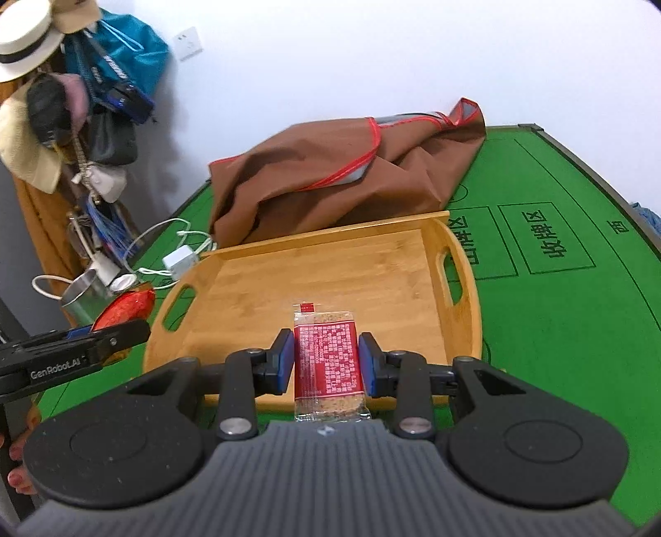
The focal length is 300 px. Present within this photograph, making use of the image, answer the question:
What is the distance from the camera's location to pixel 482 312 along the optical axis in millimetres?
278

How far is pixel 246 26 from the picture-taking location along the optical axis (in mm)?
643

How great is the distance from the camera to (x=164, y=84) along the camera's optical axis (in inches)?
30.62

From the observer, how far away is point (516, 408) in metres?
0.05

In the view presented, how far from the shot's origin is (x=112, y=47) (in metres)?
0.57

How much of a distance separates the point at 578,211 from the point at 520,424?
1.527 feet

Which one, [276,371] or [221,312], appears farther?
[221,312]

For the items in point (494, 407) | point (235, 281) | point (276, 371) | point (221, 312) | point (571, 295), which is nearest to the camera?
point (494, 407)

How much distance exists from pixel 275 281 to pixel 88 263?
0.80 m

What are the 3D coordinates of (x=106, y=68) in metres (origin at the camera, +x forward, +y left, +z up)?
(0.581, 0.634, 0.559)

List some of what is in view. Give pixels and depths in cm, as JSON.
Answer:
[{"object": "wrapped snack bar", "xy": [329, 364], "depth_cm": 13.4}]

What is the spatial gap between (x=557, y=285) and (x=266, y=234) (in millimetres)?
393

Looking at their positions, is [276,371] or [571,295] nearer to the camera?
[276,371]

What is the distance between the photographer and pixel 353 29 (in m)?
0.61

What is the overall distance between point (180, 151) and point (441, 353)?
3.350 ft

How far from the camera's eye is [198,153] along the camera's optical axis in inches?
36.35

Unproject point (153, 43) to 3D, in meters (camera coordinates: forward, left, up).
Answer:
(0.636, 0.516, 0.654)

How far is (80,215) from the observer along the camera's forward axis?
0.73 m
